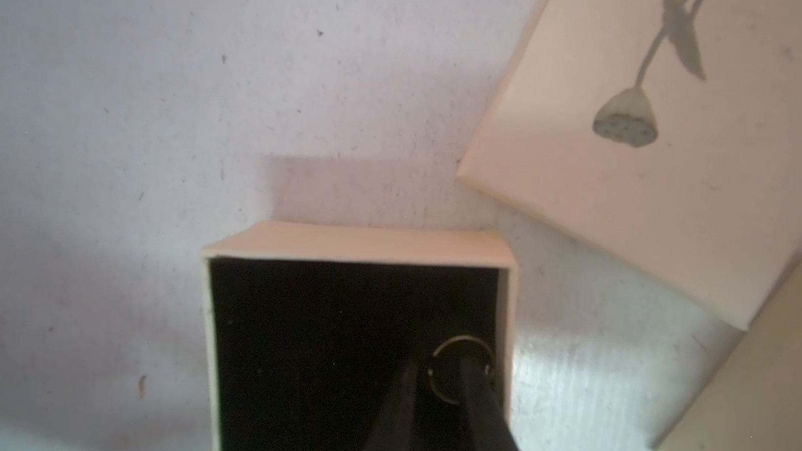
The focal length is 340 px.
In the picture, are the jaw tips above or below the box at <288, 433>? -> Above
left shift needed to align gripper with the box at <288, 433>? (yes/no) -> Yes
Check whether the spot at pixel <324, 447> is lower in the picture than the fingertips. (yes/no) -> Yes
